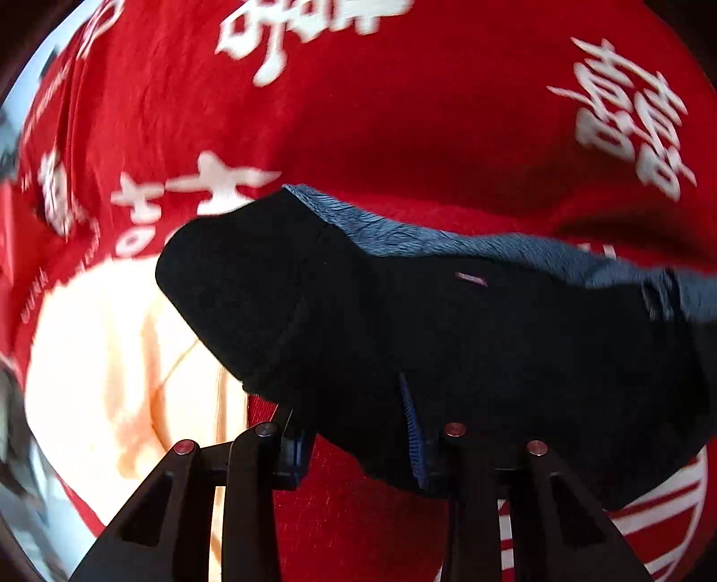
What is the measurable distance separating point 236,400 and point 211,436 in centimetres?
3.3

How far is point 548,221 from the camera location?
23.6cm

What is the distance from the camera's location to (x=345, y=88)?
0.17 metres

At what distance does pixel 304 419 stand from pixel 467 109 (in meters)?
0.24

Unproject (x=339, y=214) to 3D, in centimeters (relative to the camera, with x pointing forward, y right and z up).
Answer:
(18.1, -1.4, 6.1)

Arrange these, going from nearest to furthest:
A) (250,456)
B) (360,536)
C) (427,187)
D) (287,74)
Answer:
(250,456), (360,536), (287,74), (427,187)

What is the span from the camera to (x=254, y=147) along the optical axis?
8.87 inches

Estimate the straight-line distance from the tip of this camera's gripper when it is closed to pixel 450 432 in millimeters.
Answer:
63

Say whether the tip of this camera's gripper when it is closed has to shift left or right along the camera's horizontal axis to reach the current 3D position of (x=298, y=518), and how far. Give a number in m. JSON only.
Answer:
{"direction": "left", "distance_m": 0.036}

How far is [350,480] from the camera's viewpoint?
139 mm

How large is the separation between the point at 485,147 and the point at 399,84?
9.4 centimetres

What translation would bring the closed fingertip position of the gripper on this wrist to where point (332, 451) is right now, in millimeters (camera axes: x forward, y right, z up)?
(18, -15, -54)

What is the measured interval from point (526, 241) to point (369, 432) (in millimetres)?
189

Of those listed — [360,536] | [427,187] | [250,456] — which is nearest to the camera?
[250,456]

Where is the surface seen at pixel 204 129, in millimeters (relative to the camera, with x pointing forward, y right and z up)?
(205, -155, 174)

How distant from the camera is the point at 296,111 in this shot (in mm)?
194

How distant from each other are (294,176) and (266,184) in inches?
1.30

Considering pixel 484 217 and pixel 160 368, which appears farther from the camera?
pixel 484 217

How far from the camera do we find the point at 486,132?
0.616 ft

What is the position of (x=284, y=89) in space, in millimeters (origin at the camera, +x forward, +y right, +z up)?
(176, -63, 181)

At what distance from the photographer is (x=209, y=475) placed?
0.06 meters

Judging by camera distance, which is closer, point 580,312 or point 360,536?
point 360,536

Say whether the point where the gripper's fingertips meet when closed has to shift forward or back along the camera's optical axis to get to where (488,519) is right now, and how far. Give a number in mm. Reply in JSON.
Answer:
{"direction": "back", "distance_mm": 90}

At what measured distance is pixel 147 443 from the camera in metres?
0.14

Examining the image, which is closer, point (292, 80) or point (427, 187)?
point (292, 80)

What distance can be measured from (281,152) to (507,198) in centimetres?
22.8

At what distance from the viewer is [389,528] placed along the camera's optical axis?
12.3cm
